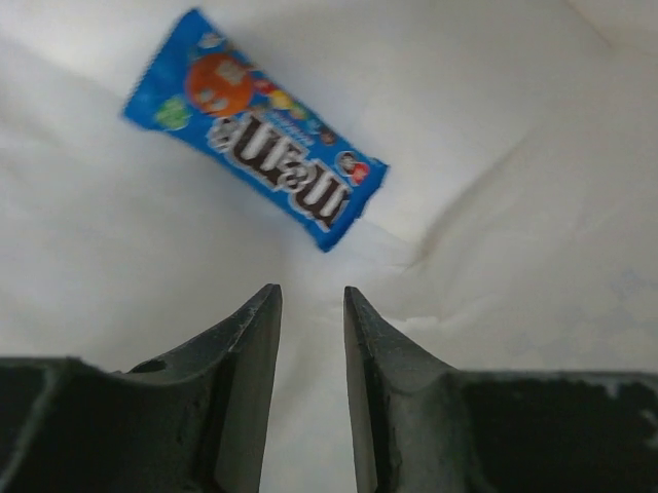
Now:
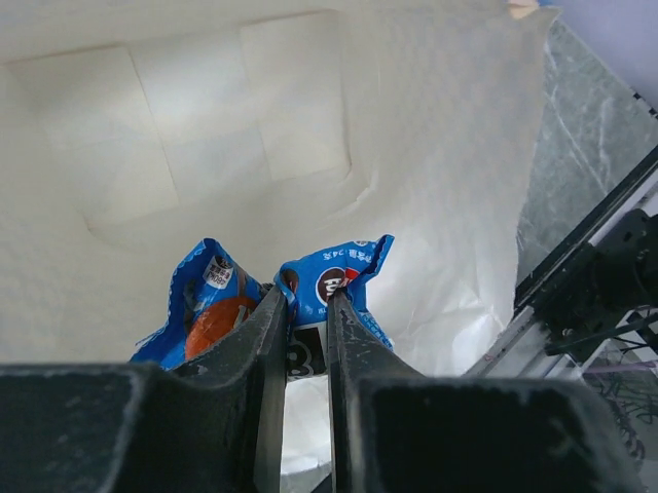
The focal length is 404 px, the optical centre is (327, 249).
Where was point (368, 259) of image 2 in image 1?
moved
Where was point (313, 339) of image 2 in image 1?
moved
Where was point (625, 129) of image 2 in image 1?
out of view
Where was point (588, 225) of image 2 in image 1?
out of view
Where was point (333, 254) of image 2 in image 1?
moved
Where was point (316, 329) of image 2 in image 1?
moved
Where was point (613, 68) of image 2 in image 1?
out of view
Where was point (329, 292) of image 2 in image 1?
moved
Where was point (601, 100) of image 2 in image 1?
out of view
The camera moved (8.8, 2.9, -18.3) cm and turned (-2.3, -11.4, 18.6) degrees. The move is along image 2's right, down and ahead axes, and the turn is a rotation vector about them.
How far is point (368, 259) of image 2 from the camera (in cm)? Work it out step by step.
Same point in image 1: it moved, so can't triangulate
Depth by eye ≈ 15.0 cm
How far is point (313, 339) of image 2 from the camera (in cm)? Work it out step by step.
Same point in image 1: it moved, so can't triangulate
Depth by eye ≈ 14.4 cm
